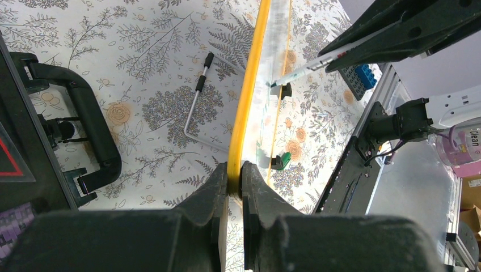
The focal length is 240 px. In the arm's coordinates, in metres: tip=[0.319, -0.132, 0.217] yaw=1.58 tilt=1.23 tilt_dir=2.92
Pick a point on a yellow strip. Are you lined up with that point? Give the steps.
Yellow strip: pixel (234, 158)
Going straight down, the gripper lands at: (155, 190)
Gap right in the image ≈ -0.017 m, after correcting for the viewing angle (in raw pixels, the point is right of the landing spot)
Gap up in the image ≈ 0.000 m
Image right, in the arm's axes = (cos(yaw), sin(yaw)) = (cos(1.58), sin(1.58)) = (-0.009, 1.000)
Image up, in the arm's axes = (-sin(yaw), cos(yaw)) = (-1.000, -0.009)
Move = gap right × image right + gap up × image up = -0.017 × (-0.009, 1.000) + 0.000 × (-1.000, -0.009) = (0.000, -0.017) m
New position = tip + move = (0.319, -0.132) + (0.000, -0.017) = (0.319, -0.149) m
Distance to move = √(0.000² + (-0.017)²) = 0.017 m
Lined up (within 0.02 m)? 0.017 < 0.02, so yes
